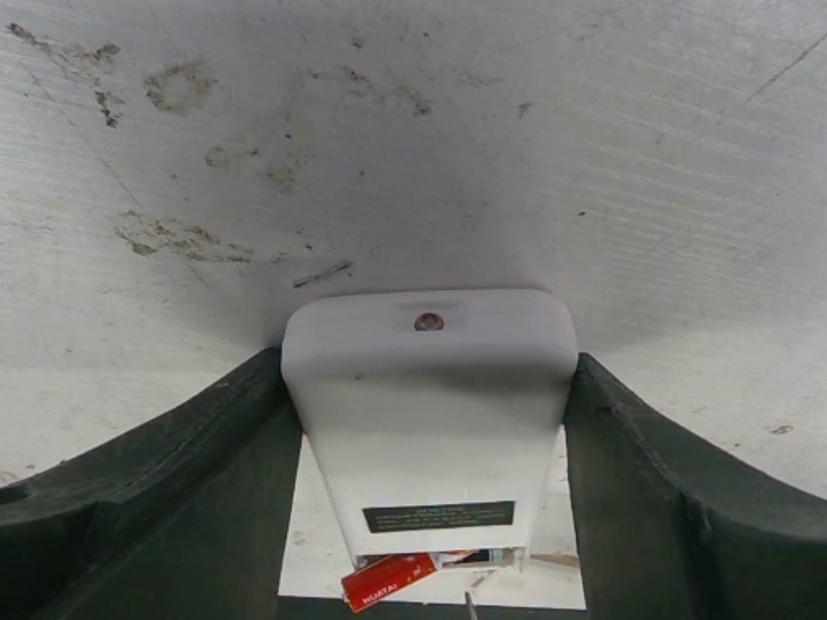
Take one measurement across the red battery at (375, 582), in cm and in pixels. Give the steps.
Real size ≈ 2.8 cm
Endpoints: (344, 598), (430, 555)
Size in the image = √((430 − 344)² + (598 − 555)²) = 96 px
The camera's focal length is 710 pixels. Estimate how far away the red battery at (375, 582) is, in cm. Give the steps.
Distance from the camera = focal length × real size ÷ size in the image = 710 × 2.8 ÷ 96 = 20.7 cm
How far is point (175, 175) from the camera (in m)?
0.107
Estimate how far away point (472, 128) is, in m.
0.102
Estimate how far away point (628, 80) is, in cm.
9.6
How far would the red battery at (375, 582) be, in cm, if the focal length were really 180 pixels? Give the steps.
Distance from the camera = focal length × real size ÷ size in the image = 180 × 2.8 ÷ 96 = 5.2 cm
